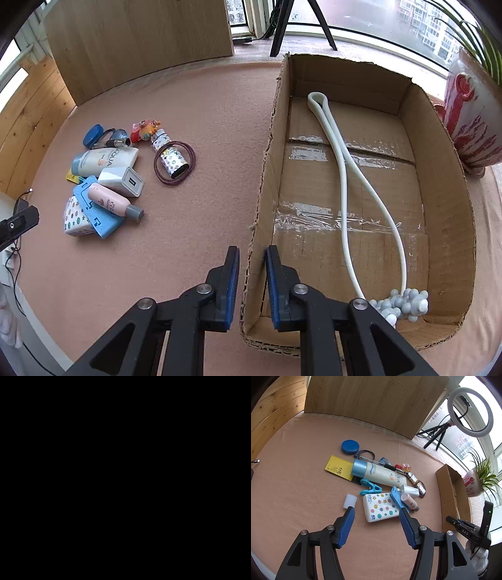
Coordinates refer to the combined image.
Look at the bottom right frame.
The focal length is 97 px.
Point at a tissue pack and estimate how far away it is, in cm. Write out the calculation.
Pixel: (381, 506)
Edge pixels: (378, 493), (383, 519)
Size in the image = √((383 − 378)² + (519 − 493)²) = 26 px
True size ≈ 5.1 cm
Distance = focal length × true size / size in the image = 97 × 5.1 / 26 = 19.0 cm
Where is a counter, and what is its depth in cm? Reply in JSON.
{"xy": [298, 454], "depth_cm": 18.5}
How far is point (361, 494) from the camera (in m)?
0.20
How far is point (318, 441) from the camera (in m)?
0.22
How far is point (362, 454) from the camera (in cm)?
25.8
